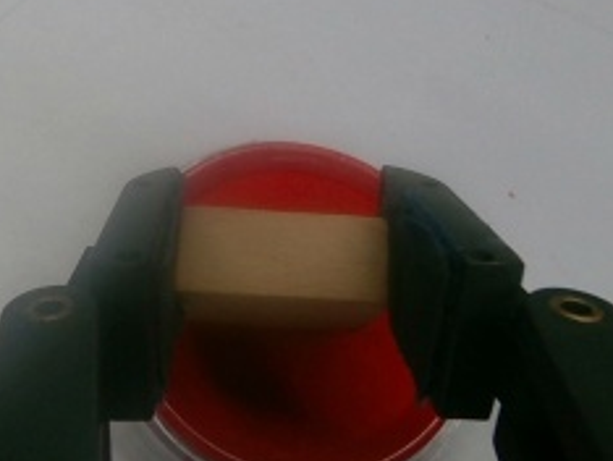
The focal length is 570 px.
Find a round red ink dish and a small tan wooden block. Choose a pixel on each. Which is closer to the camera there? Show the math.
Round red ink dish: pixel (292, 417), depth ~ 10.8 cm
Small tan wooden block: pixel (278, 271), depth ~ 8.5 cm
Depths: 8.5 < 10.8
Closer: small tan wooden block
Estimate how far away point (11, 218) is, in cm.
13.8
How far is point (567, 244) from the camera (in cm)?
15.4
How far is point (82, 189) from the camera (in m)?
0.144
